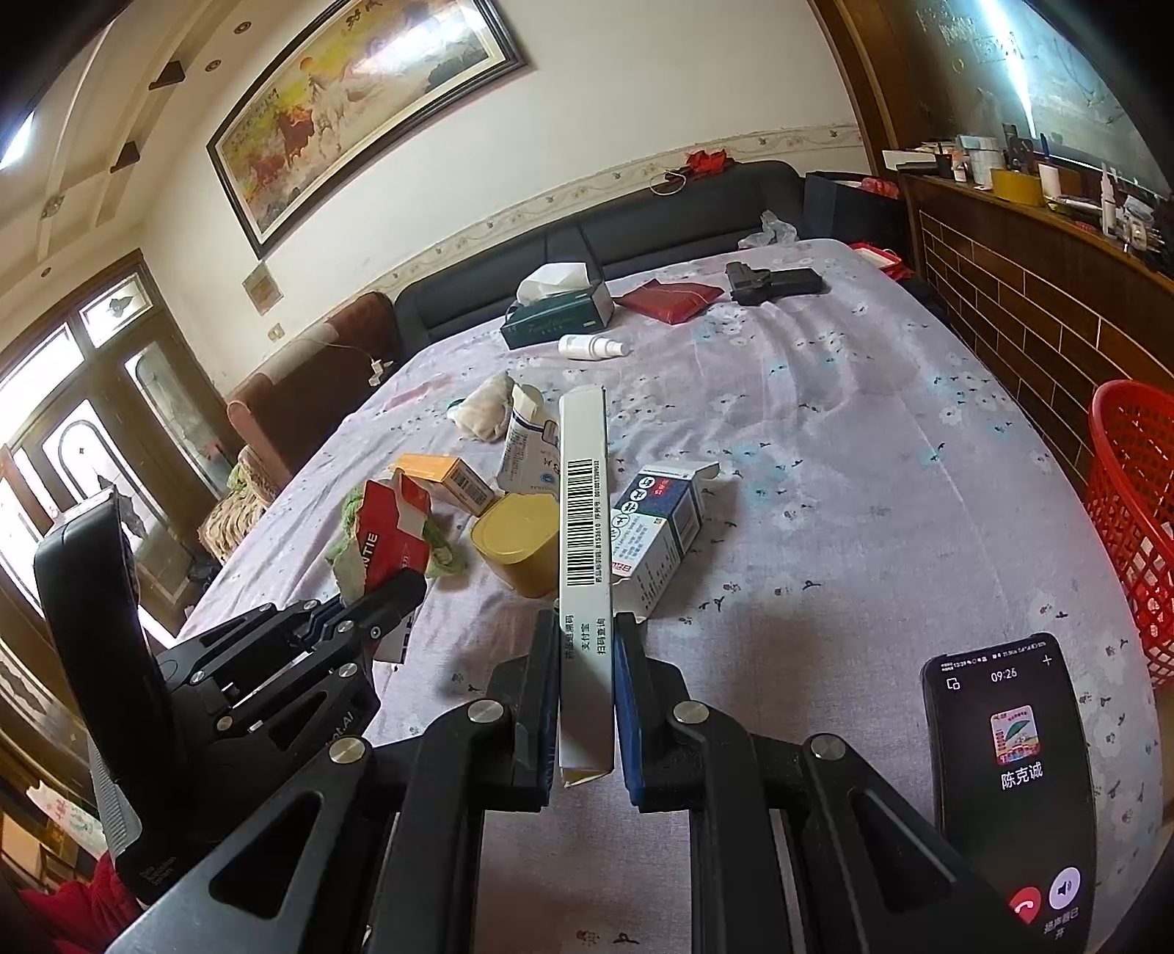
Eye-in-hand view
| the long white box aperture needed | 0.6 inches. |
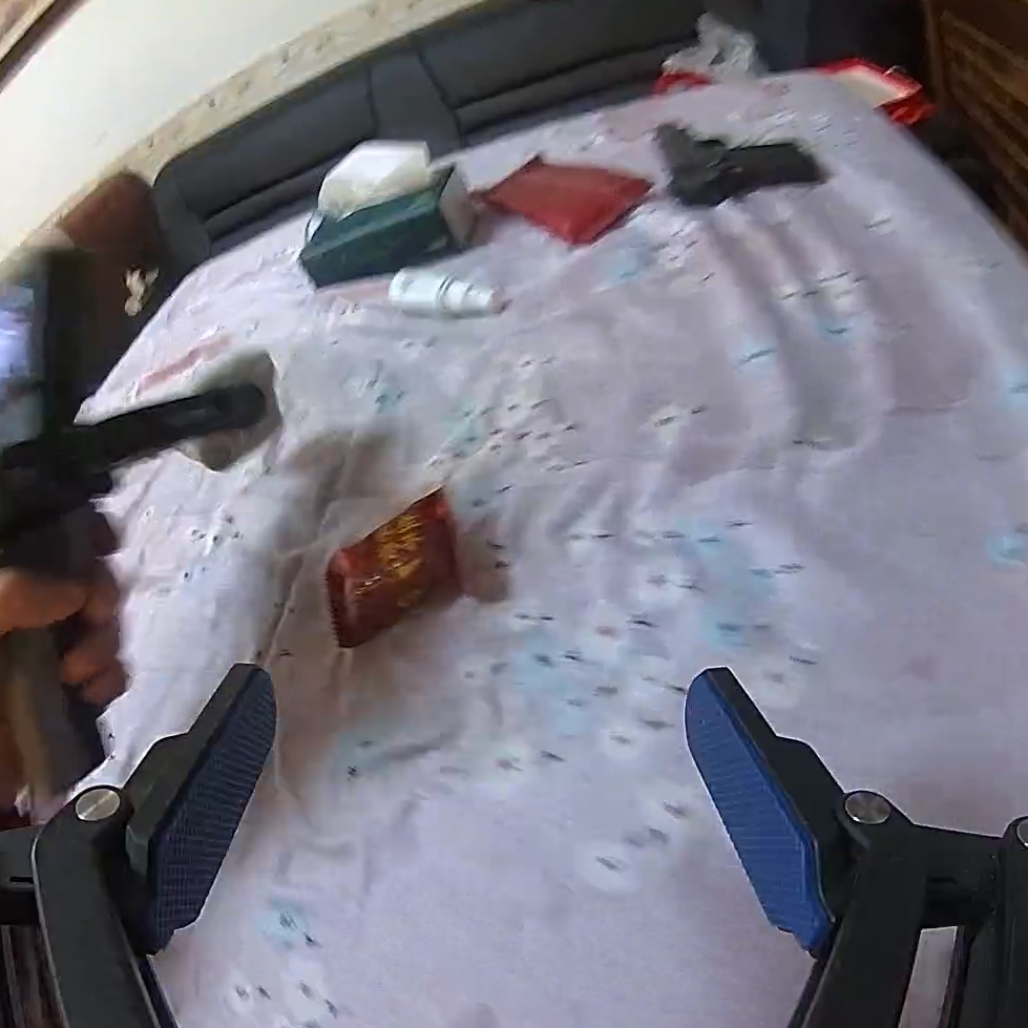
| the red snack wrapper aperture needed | 1.6 inches. |
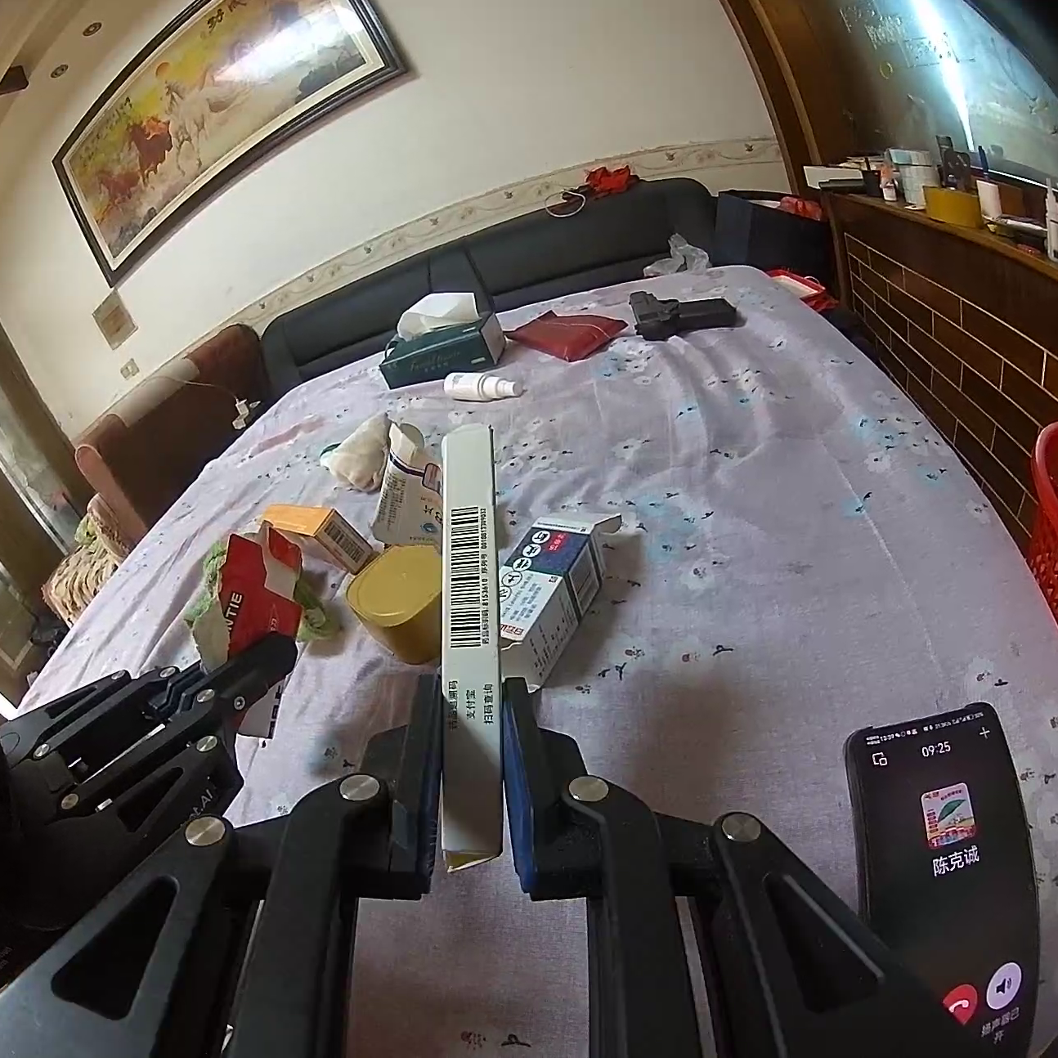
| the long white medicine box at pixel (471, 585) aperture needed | 0.5 inches. |
